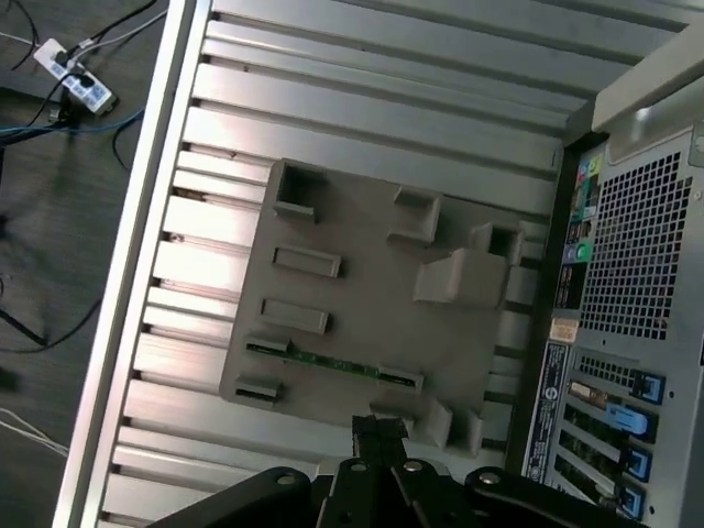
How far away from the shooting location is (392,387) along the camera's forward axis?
1.122ft

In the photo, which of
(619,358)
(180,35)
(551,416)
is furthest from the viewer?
(180,35)

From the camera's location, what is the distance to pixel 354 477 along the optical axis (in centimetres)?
10.8

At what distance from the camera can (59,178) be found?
3.872ft

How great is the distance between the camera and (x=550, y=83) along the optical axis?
383 mm

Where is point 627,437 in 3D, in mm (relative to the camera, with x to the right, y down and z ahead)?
(157, 95, 244)

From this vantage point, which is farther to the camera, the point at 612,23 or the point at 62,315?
the point at 62,315

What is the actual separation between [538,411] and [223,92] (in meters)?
0.38

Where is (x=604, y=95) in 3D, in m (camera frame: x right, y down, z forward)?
(0.187, -0.129, 0.317)

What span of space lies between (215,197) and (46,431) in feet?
3.83

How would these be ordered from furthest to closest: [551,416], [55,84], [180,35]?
1. [55,84]
2. [180,35]
3. [551,416]

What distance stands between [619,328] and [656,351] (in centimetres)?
3.9

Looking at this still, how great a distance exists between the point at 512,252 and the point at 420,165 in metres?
0.11

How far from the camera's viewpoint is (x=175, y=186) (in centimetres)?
37.3

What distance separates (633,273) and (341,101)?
0.854 feet

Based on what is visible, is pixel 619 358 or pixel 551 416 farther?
pixel 551 416

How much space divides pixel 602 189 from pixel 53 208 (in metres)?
1.32

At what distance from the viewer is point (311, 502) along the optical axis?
0.11 m

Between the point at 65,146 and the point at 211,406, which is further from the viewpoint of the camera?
the point at 65,146

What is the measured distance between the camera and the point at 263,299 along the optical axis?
1.155 feet

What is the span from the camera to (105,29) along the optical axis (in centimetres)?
120.0

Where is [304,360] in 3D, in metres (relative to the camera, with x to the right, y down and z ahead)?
(-0.037, 0.072, 0.350)

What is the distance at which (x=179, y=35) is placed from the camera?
377 millimetres
